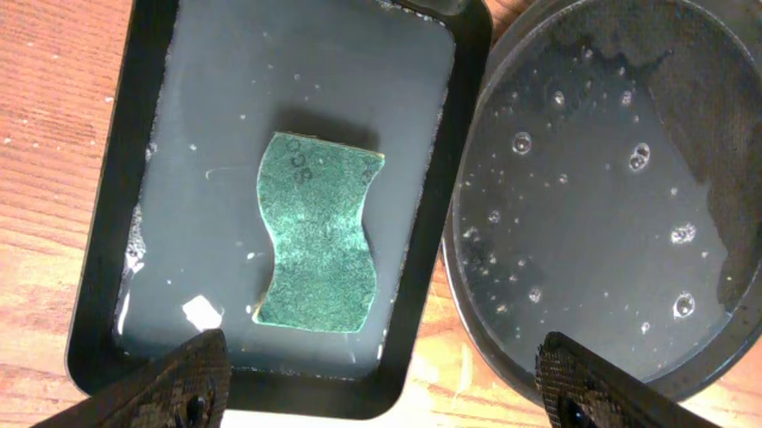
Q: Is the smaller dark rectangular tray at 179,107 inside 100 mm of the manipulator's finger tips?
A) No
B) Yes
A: A
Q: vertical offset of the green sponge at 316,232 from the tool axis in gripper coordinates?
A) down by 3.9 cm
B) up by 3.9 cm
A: A
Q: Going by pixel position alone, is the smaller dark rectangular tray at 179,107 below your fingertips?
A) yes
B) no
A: B
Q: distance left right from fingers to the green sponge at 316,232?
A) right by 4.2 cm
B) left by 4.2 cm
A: B
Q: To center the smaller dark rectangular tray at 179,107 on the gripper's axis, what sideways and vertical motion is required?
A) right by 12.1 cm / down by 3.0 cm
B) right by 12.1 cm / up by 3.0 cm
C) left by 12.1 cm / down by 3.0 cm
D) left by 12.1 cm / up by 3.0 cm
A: D
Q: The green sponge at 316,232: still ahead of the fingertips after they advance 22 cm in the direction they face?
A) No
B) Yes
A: A
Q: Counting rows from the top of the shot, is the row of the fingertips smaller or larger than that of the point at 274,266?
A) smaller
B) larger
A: B
